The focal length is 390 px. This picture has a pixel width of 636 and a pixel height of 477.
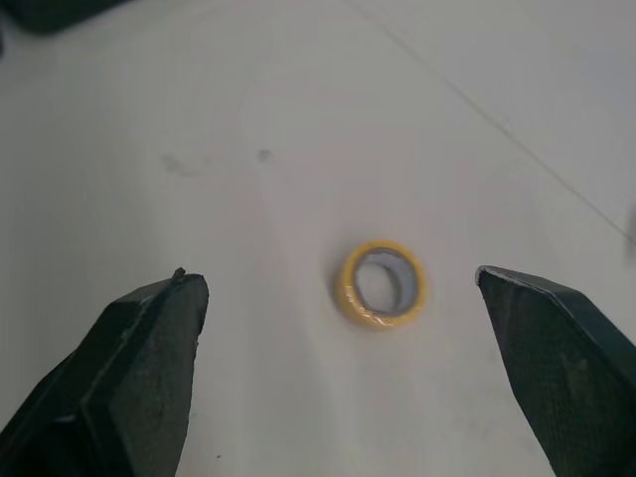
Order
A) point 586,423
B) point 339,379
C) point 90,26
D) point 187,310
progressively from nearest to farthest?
1. point 586,423
2. point 187,310
3. point 339,379
4. point 90,26

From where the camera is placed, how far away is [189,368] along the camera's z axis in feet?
0.27

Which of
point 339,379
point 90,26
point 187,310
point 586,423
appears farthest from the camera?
point 90,26

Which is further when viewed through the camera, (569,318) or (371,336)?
(371,336)

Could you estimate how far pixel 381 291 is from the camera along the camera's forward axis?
0.21 metres

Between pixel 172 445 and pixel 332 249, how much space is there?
0.15 m

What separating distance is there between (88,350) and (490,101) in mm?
303

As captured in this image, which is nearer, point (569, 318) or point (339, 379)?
point (569, 318)

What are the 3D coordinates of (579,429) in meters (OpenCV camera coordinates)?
(0.043, 0.032, 0.063)

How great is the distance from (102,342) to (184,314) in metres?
0.02

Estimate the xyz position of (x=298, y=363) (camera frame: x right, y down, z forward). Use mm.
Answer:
(-10, 62, 189)

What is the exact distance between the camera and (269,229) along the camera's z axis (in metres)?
0.21

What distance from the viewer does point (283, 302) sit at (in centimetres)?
19.9

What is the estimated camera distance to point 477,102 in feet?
0.93

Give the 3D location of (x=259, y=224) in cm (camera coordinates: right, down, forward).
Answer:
(-3.2, -0.6, 21.2)

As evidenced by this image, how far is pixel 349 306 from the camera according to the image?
19.7 cm

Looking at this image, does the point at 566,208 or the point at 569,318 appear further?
the point at 566,208

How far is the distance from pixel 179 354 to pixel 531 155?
0.921 ft

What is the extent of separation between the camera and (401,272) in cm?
21.1

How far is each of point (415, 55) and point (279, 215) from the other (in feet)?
0.56

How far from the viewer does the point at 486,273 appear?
9.6 cm

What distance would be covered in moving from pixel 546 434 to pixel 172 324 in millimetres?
74

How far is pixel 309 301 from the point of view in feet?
0.66
